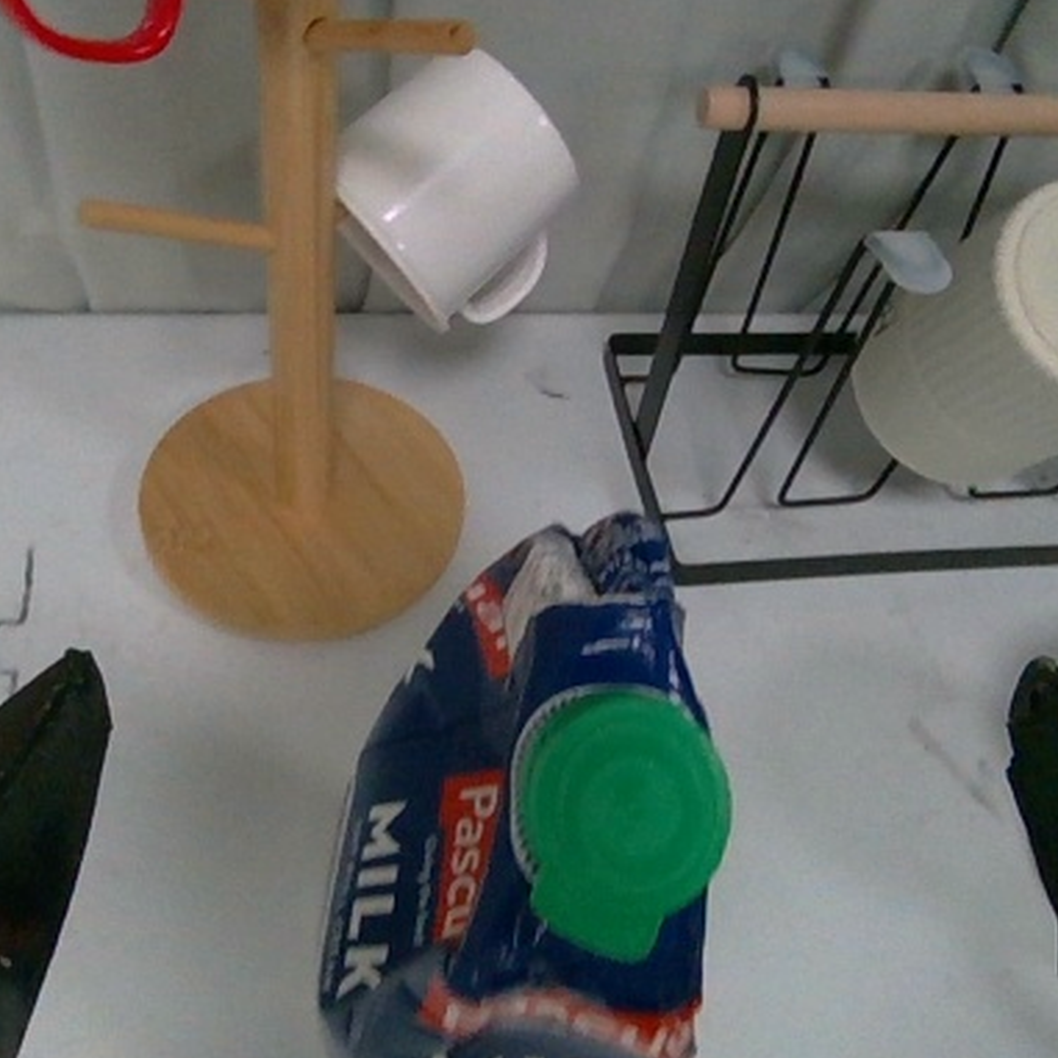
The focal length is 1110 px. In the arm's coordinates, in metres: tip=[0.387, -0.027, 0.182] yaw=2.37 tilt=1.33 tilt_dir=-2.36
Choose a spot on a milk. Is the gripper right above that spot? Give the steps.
Milk: at (506, 865)
Going straight down, the gripper lands at: (432, 1011)
Gap right in the picture ≈ 0.008 m
Gap up in the picture ≈ 0.013 m
Picture right, in the arm's axes = (cos(yaw), sin(yaw)) = (cos(2.37), sin(2.37)) = (-0.717, 0.697)
Picture up, in the arm's axes = (-sin(yaw), cos(yaw)) = (-0.697, -0.717)
Move = gap right × picture right + gap up × picture up = 0.008 × (-0.717, 0.697) + 0.013 × (-0.697, -0.717) = (-0.015, -0.004) m
Target = tip + move = (0.387, -0.027) + (-0.015, -0.004) = (0.372, -0.031) m
Length of the move = √((-0.015)² + (-0.004)²) = 0.016 m
Lined up (within 0.02 m)? 0.016 < 0.02, so yes
